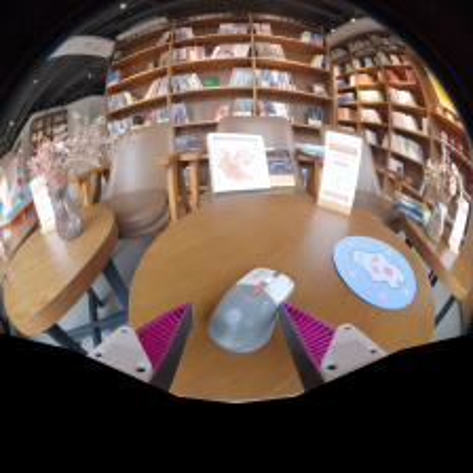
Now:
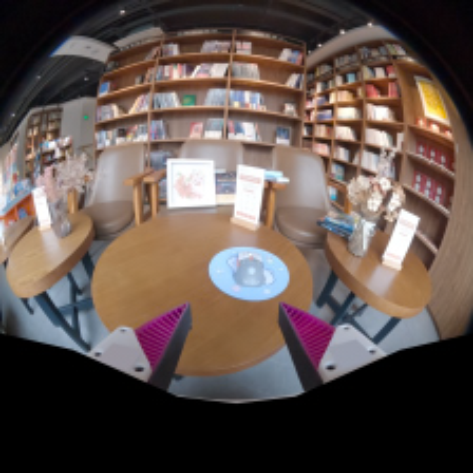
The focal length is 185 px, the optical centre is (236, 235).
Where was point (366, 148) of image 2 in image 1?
[394, 132]
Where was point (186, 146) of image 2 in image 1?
[223, 124]
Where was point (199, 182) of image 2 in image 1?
[248, 161]
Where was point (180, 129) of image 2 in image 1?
[204, 113]
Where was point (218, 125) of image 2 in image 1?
[247, 106]
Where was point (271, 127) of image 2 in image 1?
[301, 108]
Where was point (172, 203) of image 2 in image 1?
[218, 186]
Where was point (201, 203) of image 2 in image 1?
[253, 186]
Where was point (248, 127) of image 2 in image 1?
[279, 108]
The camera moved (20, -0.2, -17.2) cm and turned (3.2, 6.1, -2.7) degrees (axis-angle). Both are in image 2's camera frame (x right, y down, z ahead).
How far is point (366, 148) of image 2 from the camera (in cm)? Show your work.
Same point in image 1: (394, 132)
Lens distortion: too large to triangulate
Depth ≈ 182.9 cm
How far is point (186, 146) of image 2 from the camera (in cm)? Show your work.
Same point in image 1: (223, 124)
Lens distortion: too large to triangulate
Depth ≈ 113.3 cm
